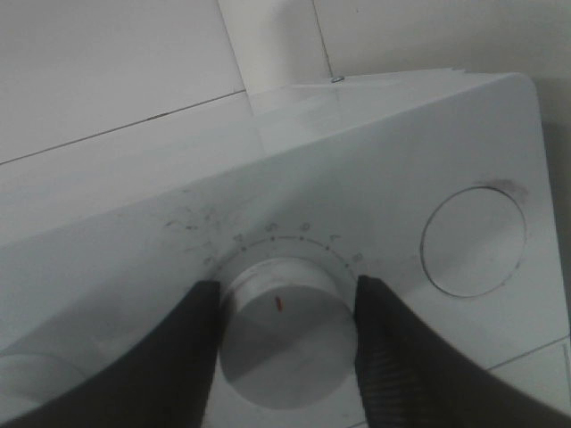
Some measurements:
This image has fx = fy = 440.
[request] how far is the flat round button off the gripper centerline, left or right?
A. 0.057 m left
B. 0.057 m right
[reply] B
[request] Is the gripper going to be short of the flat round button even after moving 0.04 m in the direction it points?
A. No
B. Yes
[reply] A
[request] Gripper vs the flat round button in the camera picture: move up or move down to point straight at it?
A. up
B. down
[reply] A
